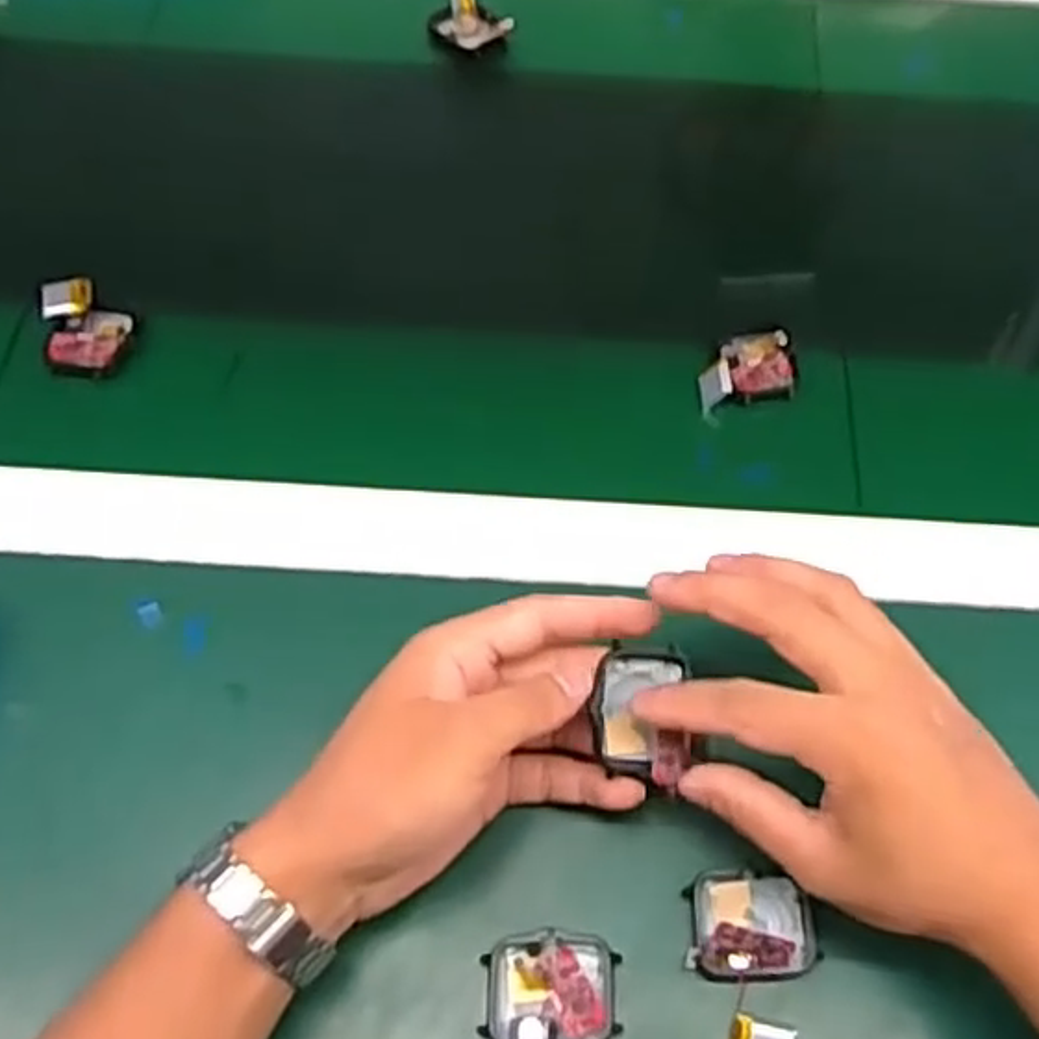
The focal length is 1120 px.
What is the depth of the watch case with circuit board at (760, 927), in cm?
40.5
